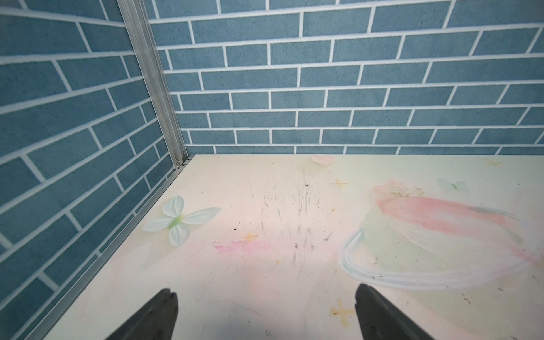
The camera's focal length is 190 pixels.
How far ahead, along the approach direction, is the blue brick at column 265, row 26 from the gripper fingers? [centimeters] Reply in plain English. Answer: 37.6cm or so.
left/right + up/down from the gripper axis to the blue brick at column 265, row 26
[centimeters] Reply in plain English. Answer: Move the gripper 0.1cm to the left and 17.0cm up.
